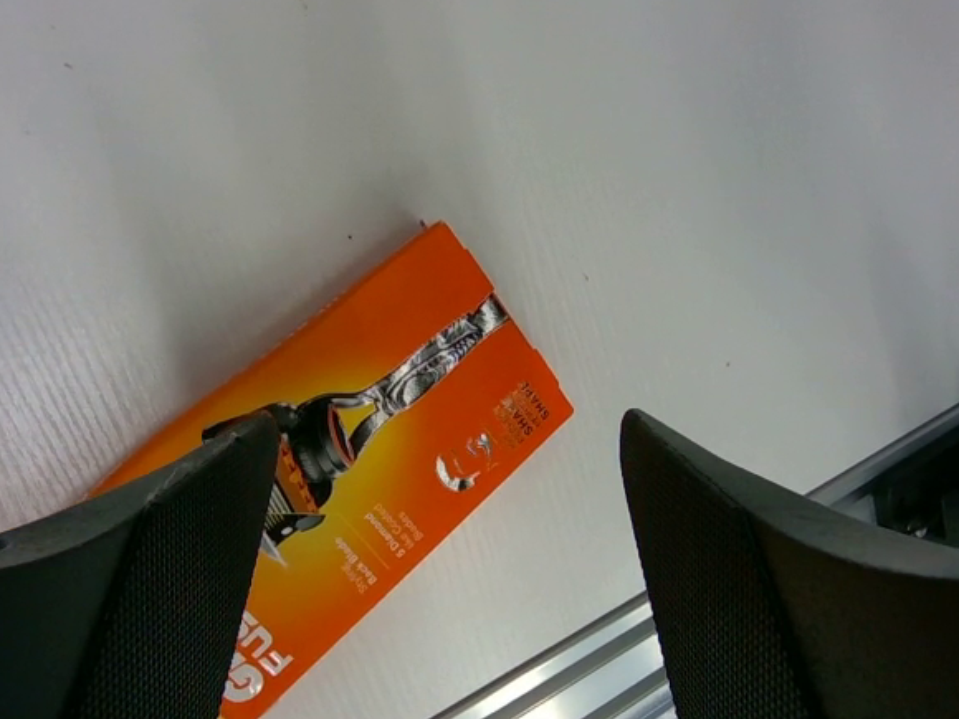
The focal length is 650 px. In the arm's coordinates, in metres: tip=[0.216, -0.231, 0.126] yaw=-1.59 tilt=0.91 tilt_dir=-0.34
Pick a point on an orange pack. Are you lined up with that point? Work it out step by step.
Orange pack: at (412, 395)
Going straight down, the gripper lands at: (349, 388)
Gap right in the image: about 0.025 m
Gap up in the image: about -0.005 m
Image right, in the arm's axes = (cos(yaw), sin(yaw)) = (cos(-1.59), sin(-1.59)) = (-0.019, -1.000)
Image up, in the arm's axes = (-sin(yaw), cos(yaw)) = (1.000, -0.019)
Move = gap right * image right + gap up * image up = 0.025 * (-0.019, -1.000) + (-0.005) * (1.000, -0.019) = (-0.005, -0.025) m
Goal = tip + move = (0.216, -0.231) + (-0.005, -0.025) = (0.211, -0.256) m
Distance to move = sqrt((-0.005)^2 + (-0.025)^2) = 0.025 m
Lined up (within 0.02 m)? 0.025 >= 0.02, so no
